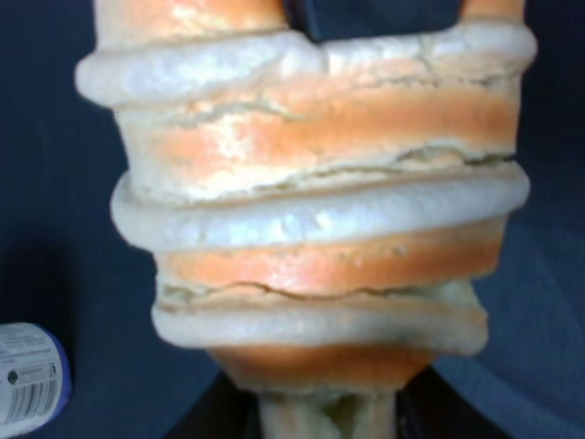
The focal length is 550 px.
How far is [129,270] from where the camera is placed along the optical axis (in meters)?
0.336

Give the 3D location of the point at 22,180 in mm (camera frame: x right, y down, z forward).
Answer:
(-181, -23, 378)

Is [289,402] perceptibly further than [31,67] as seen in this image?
No

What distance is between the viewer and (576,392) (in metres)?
0.222

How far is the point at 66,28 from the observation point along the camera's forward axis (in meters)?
0.373

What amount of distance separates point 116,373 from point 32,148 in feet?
0.531

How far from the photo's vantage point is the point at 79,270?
0.354 m

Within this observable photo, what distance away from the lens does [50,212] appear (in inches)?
14.49

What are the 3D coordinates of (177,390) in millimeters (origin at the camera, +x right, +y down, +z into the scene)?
(-63, 97, 308)

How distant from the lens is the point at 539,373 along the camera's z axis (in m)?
0.228

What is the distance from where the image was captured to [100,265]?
347mm

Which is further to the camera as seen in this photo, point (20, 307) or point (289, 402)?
point (20, 307)

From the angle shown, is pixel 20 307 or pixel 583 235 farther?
pixel 20 307

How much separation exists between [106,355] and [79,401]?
0.109 ft

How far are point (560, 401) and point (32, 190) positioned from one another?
331 mm

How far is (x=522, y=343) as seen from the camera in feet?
0.759

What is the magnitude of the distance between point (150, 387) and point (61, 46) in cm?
22.9

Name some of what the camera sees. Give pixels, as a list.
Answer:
- purple-topped can (27,379)
